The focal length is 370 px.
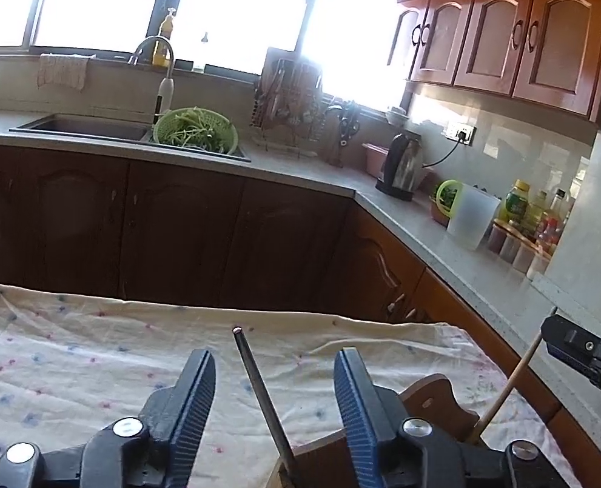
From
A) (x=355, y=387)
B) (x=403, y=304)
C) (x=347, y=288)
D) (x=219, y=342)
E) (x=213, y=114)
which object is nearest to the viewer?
(x=355, y=387)

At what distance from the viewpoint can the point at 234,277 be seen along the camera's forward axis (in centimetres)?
126.8

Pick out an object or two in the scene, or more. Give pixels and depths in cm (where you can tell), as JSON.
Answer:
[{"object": "thin metal utensil handle", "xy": [261, 397]}, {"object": "green colander", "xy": [197, 138], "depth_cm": 125.3}, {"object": "kettle", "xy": [400, 165], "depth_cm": 130.6}, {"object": "flowered tablecloth", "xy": [33, 387], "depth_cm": 26.9}, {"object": "grey counter", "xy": [470, 264], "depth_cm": 84.5}]

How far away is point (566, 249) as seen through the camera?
79.3 cm

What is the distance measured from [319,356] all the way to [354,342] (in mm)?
61

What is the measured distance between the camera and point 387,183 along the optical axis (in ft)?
4.36

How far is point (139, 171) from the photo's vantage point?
102.0cm

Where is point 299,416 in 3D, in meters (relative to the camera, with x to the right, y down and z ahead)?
(0.002, 0.177, 0.358)

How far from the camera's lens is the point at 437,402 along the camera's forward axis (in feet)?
0.58

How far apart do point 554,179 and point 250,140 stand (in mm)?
1180

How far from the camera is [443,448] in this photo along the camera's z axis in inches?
2.76

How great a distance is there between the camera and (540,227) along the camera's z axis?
1.03 meters

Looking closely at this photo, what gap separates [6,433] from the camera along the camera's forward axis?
0.21 meters

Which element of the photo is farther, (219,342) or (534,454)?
(219,342)

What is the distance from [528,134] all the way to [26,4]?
2.29 meters

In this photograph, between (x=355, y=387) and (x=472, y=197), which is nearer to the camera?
(x=355, y=387)

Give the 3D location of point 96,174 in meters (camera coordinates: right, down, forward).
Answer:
(-0.601, -0.214, 0.985)

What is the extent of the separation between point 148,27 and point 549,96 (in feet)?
5.35
